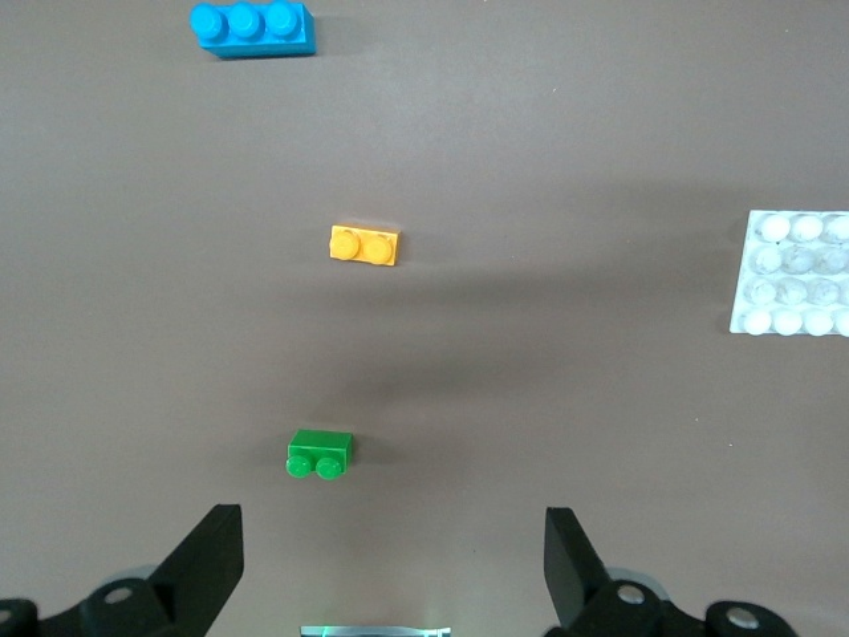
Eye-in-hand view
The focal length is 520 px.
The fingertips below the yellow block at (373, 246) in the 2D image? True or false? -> true
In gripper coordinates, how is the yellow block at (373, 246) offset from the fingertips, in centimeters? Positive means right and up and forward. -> [-4.2, 10.7, 33.0]
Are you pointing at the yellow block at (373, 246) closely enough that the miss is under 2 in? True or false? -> false
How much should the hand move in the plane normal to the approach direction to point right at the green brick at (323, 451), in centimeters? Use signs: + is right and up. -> [-10.3, -10.8]
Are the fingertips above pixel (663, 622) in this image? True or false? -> true
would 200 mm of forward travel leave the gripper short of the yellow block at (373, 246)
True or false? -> true
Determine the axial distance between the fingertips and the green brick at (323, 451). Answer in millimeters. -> 377
